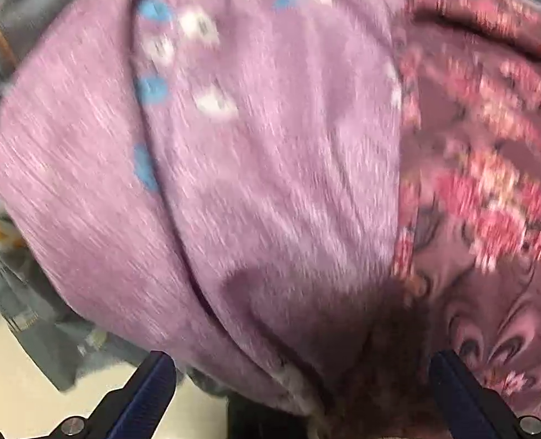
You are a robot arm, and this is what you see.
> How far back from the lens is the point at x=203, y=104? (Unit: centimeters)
14.4 cm, roughly.
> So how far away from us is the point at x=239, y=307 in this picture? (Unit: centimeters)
Maybe 12.8 cm.
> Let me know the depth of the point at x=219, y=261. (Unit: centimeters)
12.7 cm, roughly.
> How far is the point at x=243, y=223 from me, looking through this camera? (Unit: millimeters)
About 128 mm from the camera.
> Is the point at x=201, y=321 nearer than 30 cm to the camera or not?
Yes
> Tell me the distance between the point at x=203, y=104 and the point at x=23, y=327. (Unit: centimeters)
~45.1 cm
